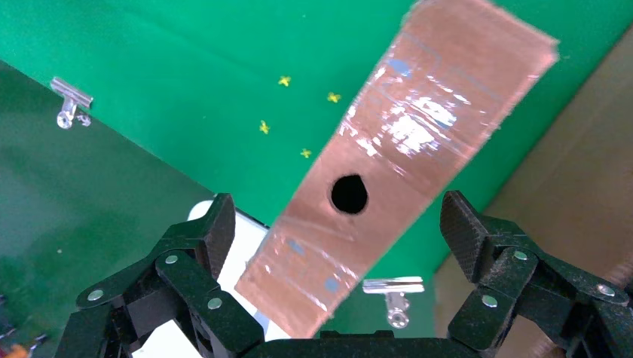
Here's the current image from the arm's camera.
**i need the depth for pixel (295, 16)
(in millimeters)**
355 millimeters.

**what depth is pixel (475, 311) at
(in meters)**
0.078 meters.

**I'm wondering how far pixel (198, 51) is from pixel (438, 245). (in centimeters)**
37.6 centimeters.

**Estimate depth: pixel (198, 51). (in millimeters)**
404 millimeters.

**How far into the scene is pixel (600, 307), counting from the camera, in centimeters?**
8.2 centimeters.

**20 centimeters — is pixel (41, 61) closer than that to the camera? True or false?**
False.

